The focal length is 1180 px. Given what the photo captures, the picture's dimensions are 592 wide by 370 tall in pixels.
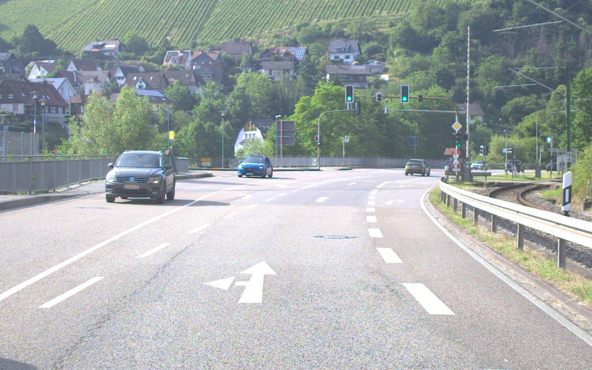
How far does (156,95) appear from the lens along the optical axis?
213 feet

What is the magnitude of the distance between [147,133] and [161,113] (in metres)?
1.55

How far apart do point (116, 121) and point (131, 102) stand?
1.90 metres

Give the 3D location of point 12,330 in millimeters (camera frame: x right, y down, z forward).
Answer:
(-2483, 1266, 10295)

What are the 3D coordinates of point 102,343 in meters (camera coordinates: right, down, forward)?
(-1.58, 1.29, 9.65)

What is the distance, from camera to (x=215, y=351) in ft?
30.6

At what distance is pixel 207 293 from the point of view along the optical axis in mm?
13482

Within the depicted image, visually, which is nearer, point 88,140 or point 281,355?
point 281,355

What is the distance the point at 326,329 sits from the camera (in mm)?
10652

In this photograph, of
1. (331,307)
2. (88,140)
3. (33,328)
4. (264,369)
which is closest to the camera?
(264,369)

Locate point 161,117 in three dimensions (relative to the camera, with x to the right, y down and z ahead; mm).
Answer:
(-7391, -3694, 64789)

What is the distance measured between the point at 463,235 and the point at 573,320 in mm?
13619

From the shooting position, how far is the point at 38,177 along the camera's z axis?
40.4 metres

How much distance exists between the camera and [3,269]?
1580 cm

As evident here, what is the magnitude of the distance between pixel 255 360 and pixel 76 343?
1.60m

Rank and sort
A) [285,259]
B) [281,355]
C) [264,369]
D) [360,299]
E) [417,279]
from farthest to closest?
[285,259], [417,279], [360,299], [281,355], [264,369]

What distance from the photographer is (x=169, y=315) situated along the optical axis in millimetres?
11427

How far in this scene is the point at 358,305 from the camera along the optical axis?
495 inches

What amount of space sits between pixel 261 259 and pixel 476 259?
3528 mm

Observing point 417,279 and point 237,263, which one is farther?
point 237,263

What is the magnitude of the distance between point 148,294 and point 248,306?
4.78 ft

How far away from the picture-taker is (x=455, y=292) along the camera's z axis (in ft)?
45.8

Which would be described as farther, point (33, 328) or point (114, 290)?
point (114, 290)
